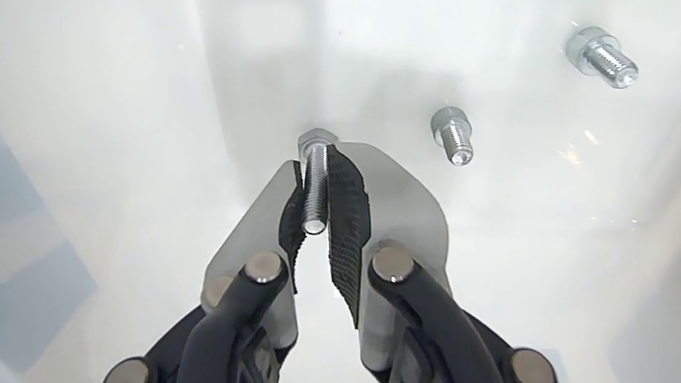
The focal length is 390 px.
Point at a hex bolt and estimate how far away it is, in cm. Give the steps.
Pixel: (595, 51)
Opposite edges: (588, 75), (619, 43)
Size in pixels = √((619 - 588)² + (75 - 43)²) = 45 px
Real size ≈ 1.2 cm
Distance = focal length × real size / size in pixels = 390 × 1.2 / 45 = 10.4 cm
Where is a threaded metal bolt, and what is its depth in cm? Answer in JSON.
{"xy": [316, 141], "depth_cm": 13.6}
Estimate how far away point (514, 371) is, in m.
0.07
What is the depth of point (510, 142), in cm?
13.9
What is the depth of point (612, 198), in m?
0.15
